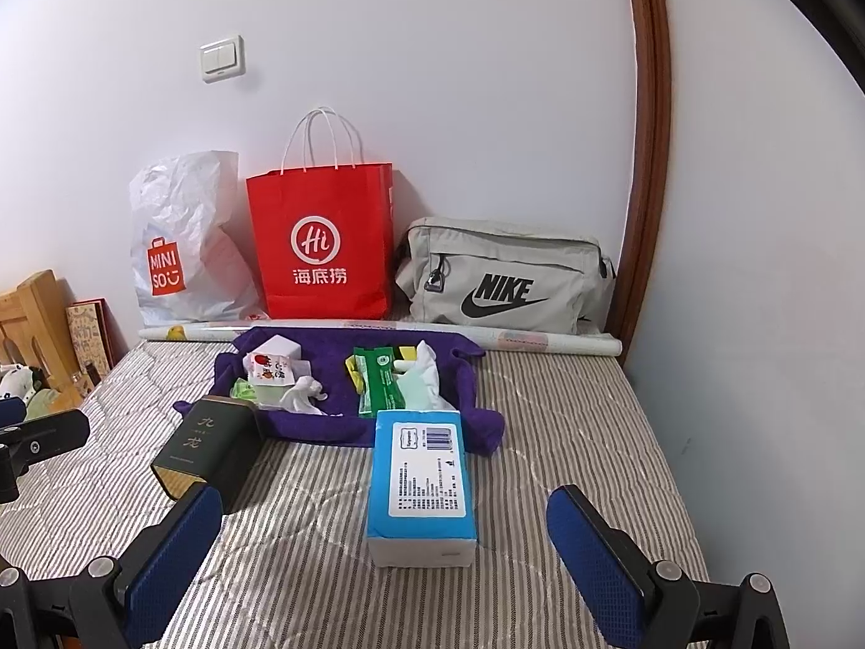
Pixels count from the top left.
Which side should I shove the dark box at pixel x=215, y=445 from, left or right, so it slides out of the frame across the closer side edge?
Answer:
right
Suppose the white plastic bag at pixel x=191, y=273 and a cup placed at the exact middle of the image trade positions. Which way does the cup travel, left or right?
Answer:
left
